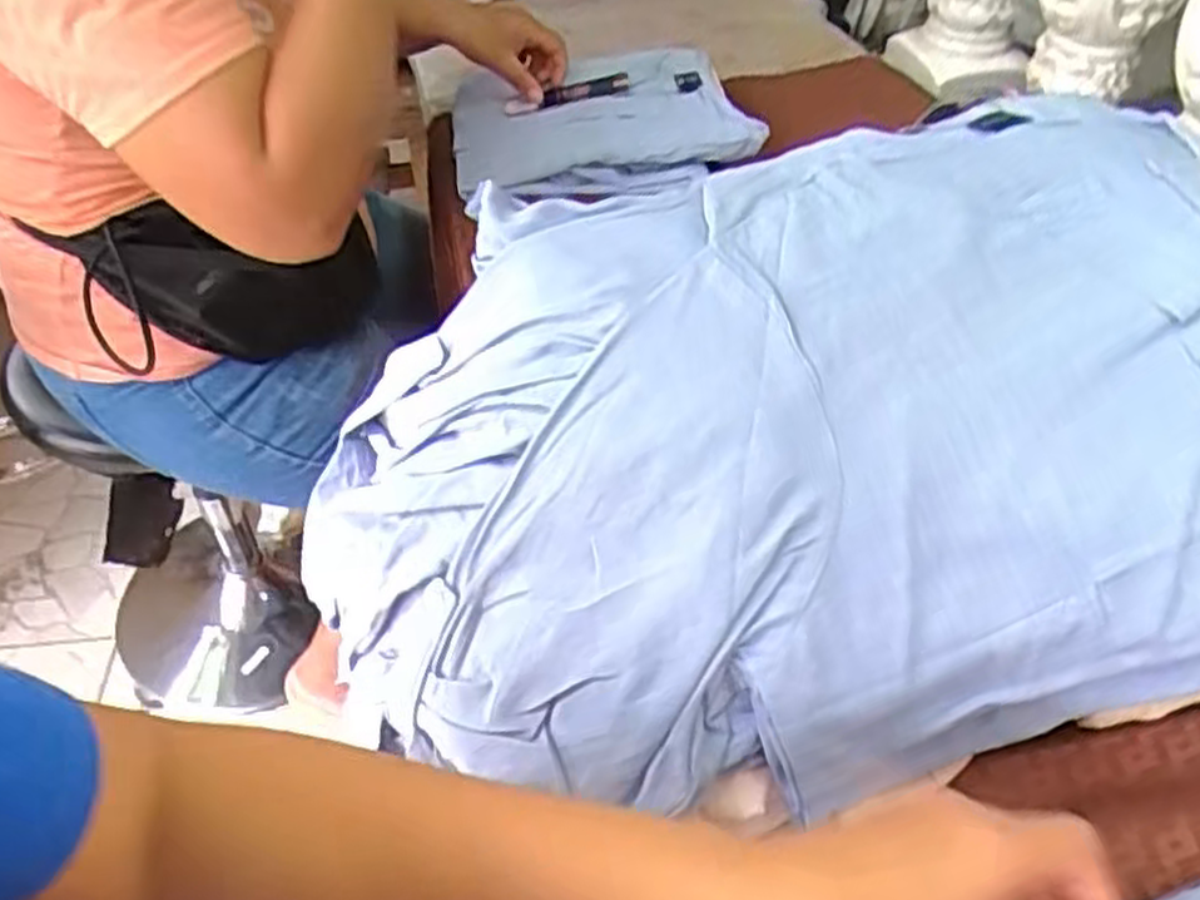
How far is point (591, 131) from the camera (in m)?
0.875
